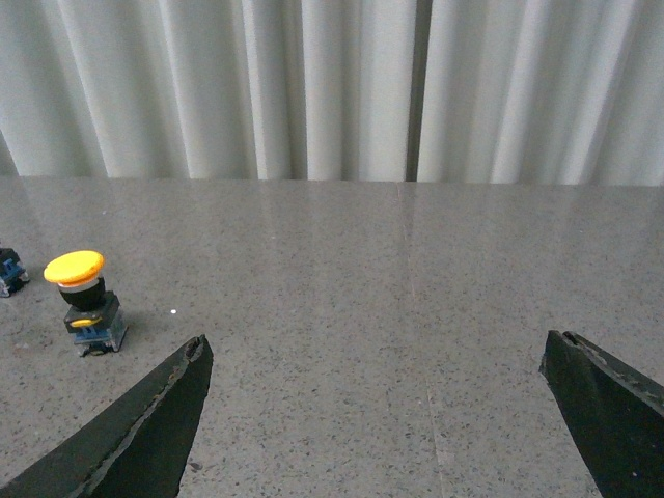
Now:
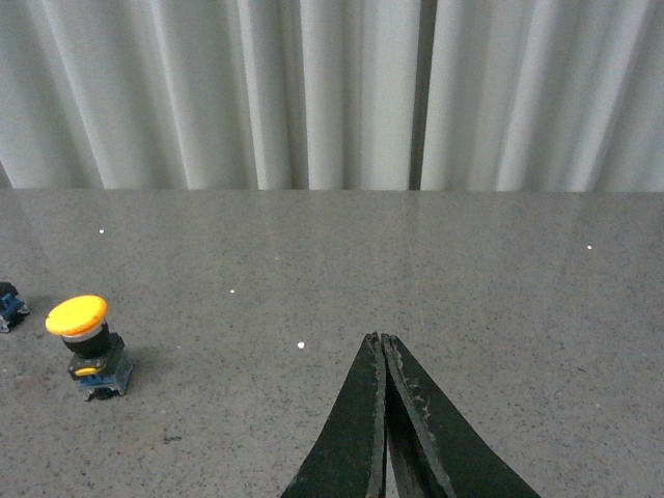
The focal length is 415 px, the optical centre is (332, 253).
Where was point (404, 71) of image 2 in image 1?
[400, 63]
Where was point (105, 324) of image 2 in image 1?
[101, 278]
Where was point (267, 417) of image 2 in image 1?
[257, 372]
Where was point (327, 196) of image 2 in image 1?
[325, 186]
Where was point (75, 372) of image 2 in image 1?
[71, 324]
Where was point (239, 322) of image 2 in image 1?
[233, 290]
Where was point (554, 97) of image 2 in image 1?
[547, 91]
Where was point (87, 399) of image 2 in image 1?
[82, 355]
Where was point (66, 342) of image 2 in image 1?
[63, 293]
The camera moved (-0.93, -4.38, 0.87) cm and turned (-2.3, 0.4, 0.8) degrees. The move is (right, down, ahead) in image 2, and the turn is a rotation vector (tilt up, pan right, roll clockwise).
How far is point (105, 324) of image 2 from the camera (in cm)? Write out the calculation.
In image 1: (101, 278)
Lens distortion: small
Without the rotation = (101, 278) rotated by (2.3, -0.4, -0.8) degrees = (98, 265)
Disparity in y = 265 - 324 = -59 px
Pixels from centre = 265 - 253 = 12 px
Depth = (focal length * move down - pixels from centre * move ahead) / disparity = (415 * (-4.38) - 12 * 0.87) / (-59) = (-1817.7 - 10.44) / (-59) = -1828.14 / (-59) = 31.0 cm
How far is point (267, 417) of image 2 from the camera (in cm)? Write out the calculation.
In image 1: (257, 372)
Lens distortion: small
Without the rotation = (257, 372) rotated by (2.3, -0.4, -0.8) degrees = (256, 355)
Disparity in y = 355 - 417 = -62 px
Pixels from centre = 355 - 253 = 102 px
Depth = (focal length * move down - pixels from centre * move ahead) / disparity = (415 * (-4.38) - 102 * 0.87) / (-62) = (-1817.7 - 88.74) / (-62) = -1906.44 / (-62) = 30.7 cm
